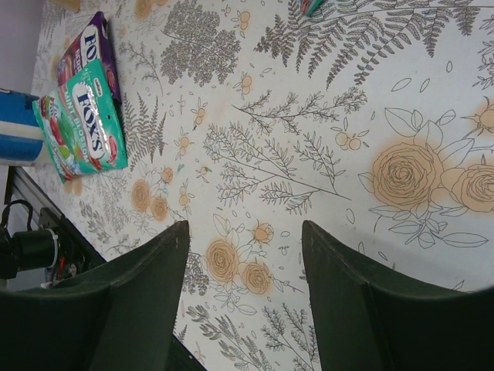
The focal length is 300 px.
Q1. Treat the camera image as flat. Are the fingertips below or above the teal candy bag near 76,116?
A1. Below

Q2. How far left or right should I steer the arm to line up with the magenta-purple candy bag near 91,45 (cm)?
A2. Left 20.8 centimetres

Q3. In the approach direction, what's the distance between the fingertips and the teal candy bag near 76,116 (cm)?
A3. 25.2 centimetres

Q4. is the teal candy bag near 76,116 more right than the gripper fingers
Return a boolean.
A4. False

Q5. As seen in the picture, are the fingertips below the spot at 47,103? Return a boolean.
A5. True

